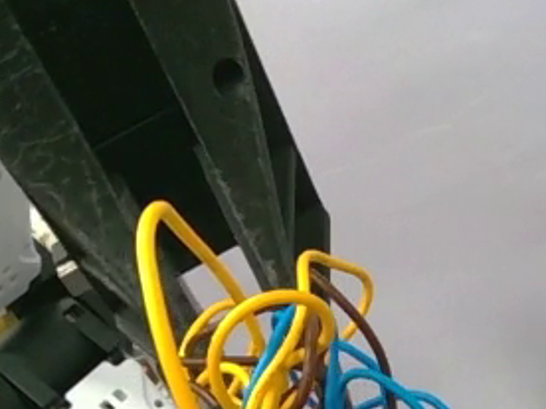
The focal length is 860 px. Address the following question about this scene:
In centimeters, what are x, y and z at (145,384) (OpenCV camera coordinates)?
(-7.4, 10.5, 49.0)

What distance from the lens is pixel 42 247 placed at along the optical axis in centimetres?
50.7

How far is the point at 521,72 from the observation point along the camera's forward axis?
23.74 inches

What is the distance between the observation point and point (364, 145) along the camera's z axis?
2.169 feet

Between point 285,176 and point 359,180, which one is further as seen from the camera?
point 359,180

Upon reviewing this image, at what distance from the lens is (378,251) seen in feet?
2.29

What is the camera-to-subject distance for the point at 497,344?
0.70 metres

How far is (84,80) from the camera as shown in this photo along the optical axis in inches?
7.88

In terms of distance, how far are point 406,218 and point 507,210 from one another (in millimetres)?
77

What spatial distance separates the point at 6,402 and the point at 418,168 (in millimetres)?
348

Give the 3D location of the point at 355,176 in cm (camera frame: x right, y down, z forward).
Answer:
(6.4, -2.0, 67.5)

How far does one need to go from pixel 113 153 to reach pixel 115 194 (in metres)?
0.01

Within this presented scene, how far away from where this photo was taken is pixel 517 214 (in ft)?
2.12

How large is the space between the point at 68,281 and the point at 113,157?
12.92 inches

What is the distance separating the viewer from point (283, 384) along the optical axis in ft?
0.44

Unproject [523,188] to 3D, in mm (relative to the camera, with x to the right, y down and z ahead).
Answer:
(185, -11, 637)

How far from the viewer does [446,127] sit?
636mm

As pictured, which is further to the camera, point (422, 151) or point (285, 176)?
point (422, 151)

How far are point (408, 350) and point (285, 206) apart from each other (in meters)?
0.54

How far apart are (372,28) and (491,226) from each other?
173 mm
